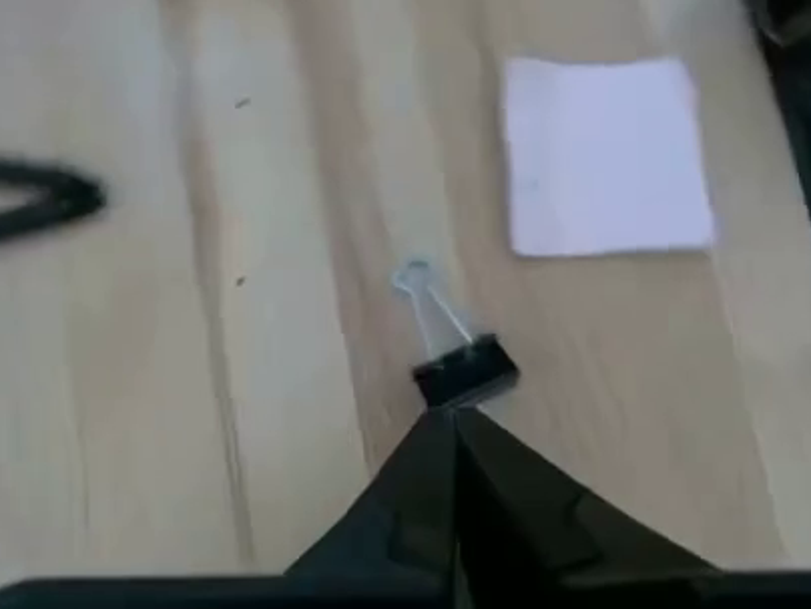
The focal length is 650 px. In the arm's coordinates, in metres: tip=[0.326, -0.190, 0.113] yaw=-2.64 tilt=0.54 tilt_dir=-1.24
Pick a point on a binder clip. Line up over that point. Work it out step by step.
Binder clip: at (466, 372)
Spot straight below the gripper: (381, 434)
Error right in the picture ~ 0.029 m
Error up in the picture ~ 0.020 m
Picture right, in the arm's axes = (cos(yaw), sin(yaw)) = (cos(-2.64), sin(-2.64)) = (-0.877, -0.481)
Picture up, in the arm's axes = (-sin(yaw), cos(yaw)) = (0.481, -0.877)
Move = error right * picture right + error up * picture up = 0.029 * (-0.877, -0.481) + 0.020 * (0.481, -0.877) = (-0.016, -0.031) m
Target = tip + move = (0.326, -0.190) + (-0.016, -0.031) = (0.310, -0.221) m
Distance to move = sqrt((-0.016)**2 + (-0.031)**2) = 0.035 m
Already lined up (within 0.02 m)? 0.035 >= 0.02, so no
